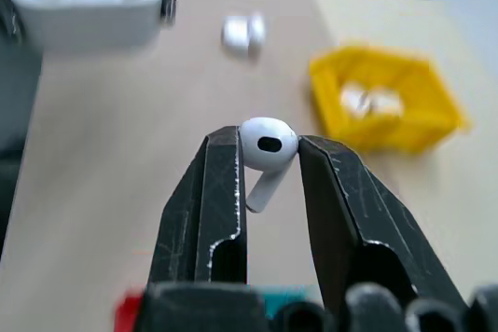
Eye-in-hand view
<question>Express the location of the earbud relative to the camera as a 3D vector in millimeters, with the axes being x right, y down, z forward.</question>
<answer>(7, 6, 99)</answer>
